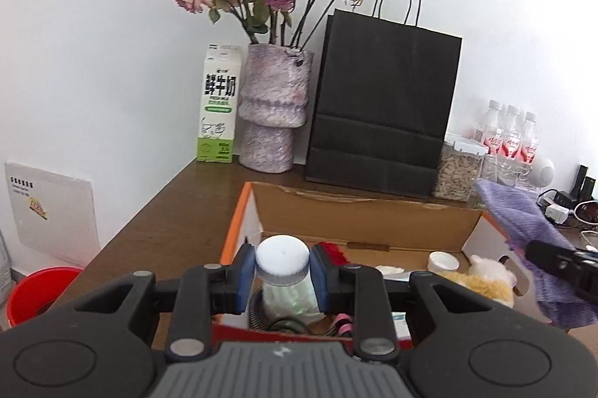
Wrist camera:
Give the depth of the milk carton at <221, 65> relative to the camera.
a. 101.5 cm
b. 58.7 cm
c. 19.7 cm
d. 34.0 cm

b.

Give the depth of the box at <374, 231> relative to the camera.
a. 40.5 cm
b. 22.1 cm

a.

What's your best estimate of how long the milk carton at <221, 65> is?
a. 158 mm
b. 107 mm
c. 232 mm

c.

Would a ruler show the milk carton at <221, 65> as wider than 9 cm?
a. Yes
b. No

b.

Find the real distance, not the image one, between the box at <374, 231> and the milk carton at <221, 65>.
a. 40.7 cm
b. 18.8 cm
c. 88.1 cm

a.

